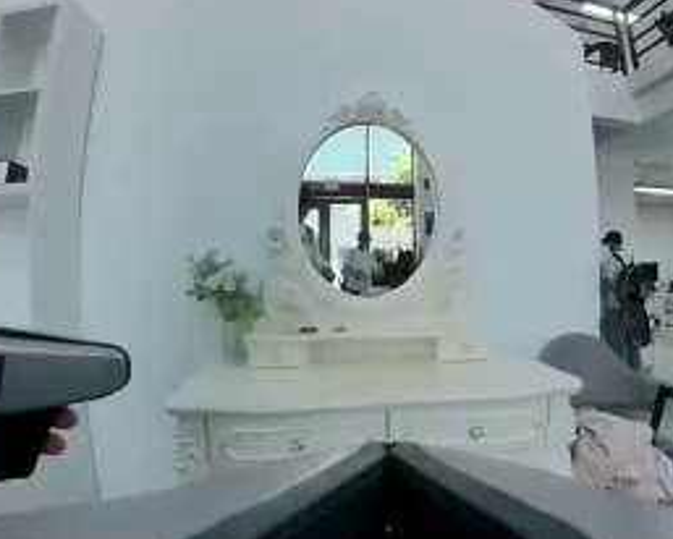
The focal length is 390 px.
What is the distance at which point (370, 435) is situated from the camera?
855mm

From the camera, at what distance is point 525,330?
49.18 inches

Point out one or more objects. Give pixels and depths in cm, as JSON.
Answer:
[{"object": "table", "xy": [367, 409], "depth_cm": 83.9}]

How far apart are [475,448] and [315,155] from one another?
0.945 m

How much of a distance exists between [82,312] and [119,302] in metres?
0.149

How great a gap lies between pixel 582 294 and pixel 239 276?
1.172 m

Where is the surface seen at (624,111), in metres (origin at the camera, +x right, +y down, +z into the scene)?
(2.318, -1.286, 2.565)

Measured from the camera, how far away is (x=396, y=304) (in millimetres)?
1221

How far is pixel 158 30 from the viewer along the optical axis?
1207 millimetres

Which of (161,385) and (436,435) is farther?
(161,385)

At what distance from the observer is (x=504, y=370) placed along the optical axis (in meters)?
0.996

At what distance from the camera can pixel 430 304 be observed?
4.020 feet

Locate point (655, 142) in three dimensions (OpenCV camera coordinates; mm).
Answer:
(3129, -1243, 3047)

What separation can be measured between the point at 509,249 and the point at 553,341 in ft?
1.231

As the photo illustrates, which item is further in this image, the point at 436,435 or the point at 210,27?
the point at 210,27

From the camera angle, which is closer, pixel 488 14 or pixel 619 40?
pixel 488 14

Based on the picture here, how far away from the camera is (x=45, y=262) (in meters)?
1.073

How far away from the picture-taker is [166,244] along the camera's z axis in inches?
48.39
